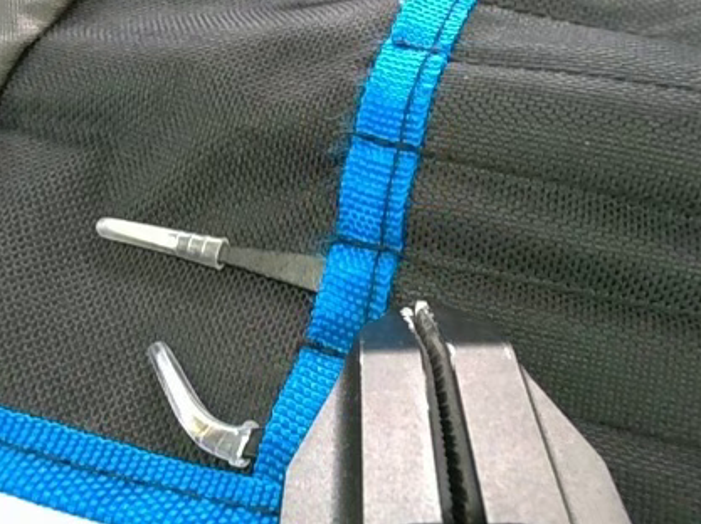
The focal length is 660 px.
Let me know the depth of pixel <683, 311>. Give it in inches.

Measured from the camera, pixel <683, 311> is 4.1 in away.

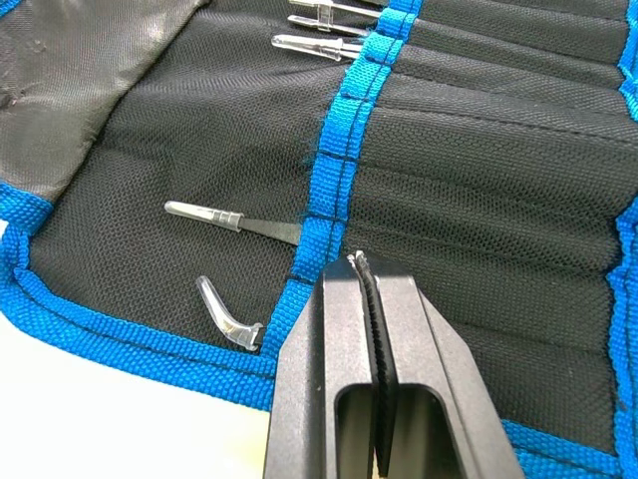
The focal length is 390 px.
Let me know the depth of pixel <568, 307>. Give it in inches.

Measured from the camera, pixel <568, 307> is 3.9 in away.

